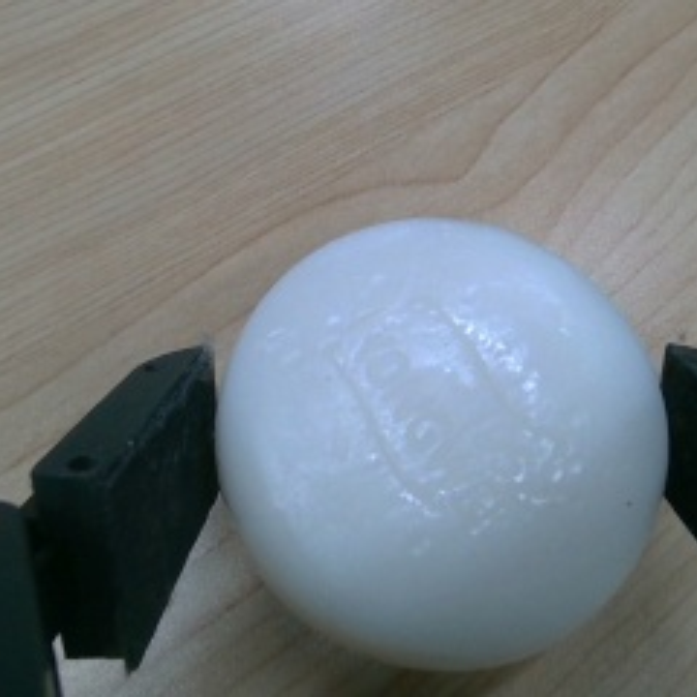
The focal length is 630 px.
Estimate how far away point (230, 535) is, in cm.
11.0
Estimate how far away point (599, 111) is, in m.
0.147
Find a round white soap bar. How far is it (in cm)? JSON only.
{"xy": [442, 419], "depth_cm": 7.2}
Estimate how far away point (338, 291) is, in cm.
8.0
